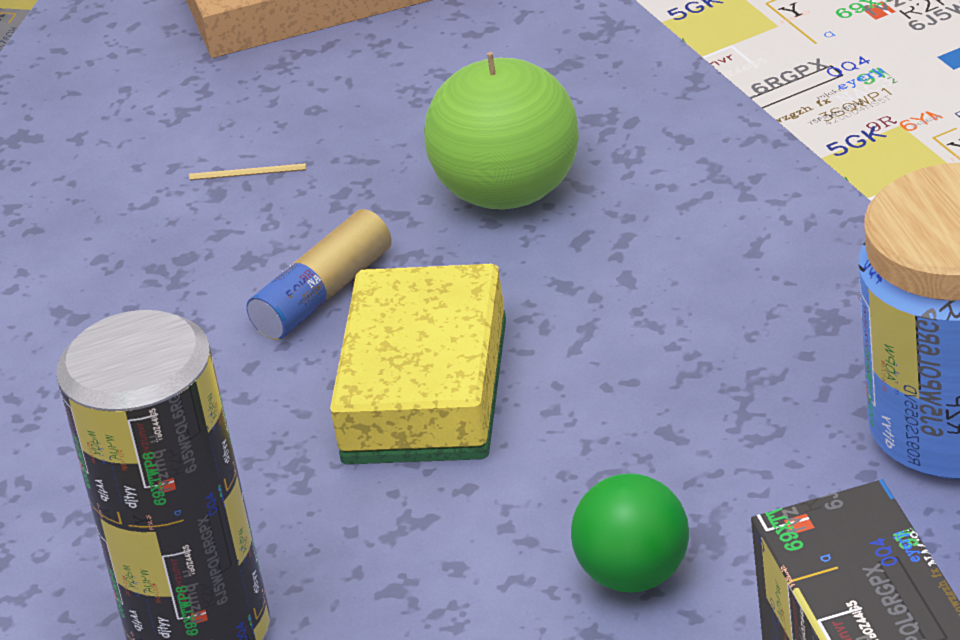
(1) What distance separates the sponge at 420,365 from the camera? In cm, please. Tell me briefly.
Solution: Seen from the camera, the sponge at 420,365 lies at a depth of 120 centimeters.
(2) How far apart are the battery at 318,274 and the can at 163,479 in real space, point to point? In cm, please. Tell me briefly.
Solution: Measured in 3D, the distance from the battery at 318,274 to the can at 163,479 is 23 centimeters.
(3) How far back from the lens is the battery at 318,274? In cm, please. Tell me briefly.
Solution: The battery at 318,274 sits 127 centimeters from the camera.
(4) From this vantage point, how far off is the spot at 889,333? In cm, please. Tell me briefly.
Solution: Relative to the camera, the spot at 889,333 sits at a depth of 112 centimeters.
(5) please estimate depth for the can at 163,479
In cm, please. Tell me briefly.
Solution: The distance from the camera to the can at 163,479 is 105 centimeters.
